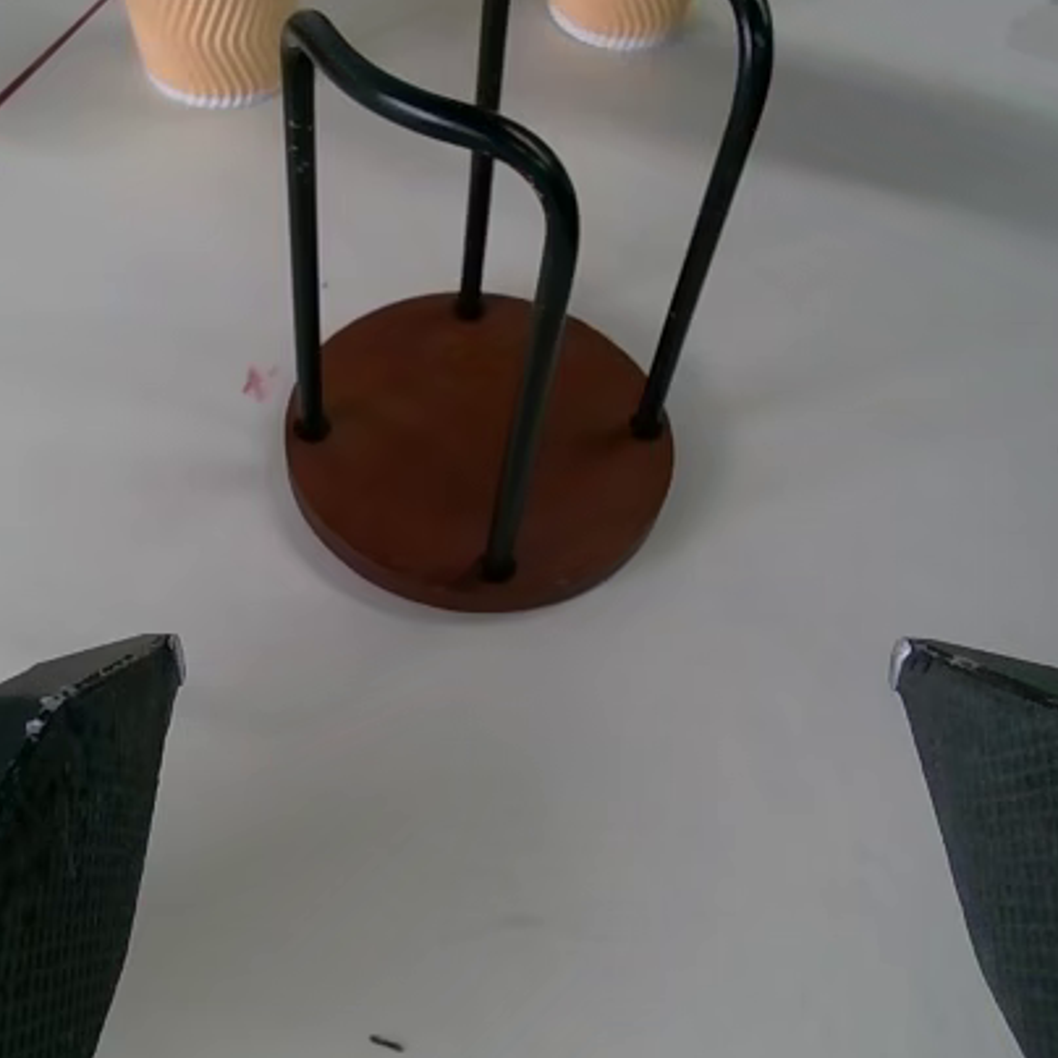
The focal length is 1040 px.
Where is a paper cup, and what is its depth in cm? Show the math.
Position in the image: (606, 3)
Edges: (551, 6), (687, 6)
Apparent span = 687 - 551 = 136 px
True span ~ 4.9 cm
Depth = focal length * true span / apparent span = 1040 * 4.9 / 136 = 37.5 cm
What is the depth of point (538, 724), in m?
0.238
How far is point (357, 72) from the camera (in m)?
0.163
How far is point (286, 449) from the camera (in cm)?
26.6
